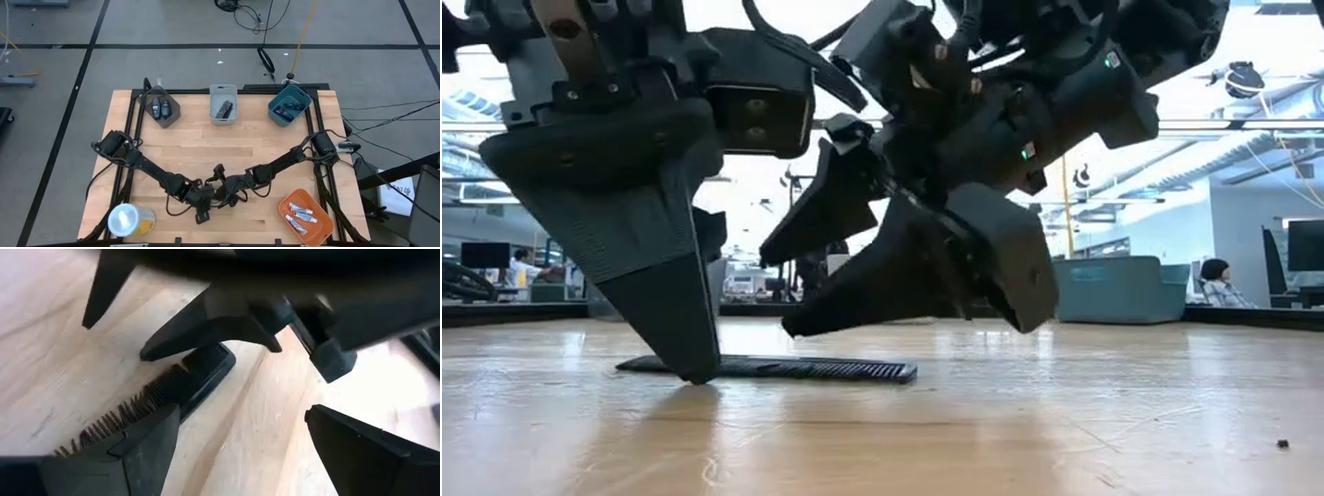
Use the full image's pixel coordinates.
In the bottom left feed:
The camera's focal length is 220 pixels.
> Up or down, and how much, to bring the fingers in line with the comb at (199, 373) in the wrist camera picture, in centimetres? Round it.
Up: 1 cm
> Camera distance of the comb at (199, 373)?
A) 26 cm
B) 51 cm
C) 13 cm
C) 13 cm
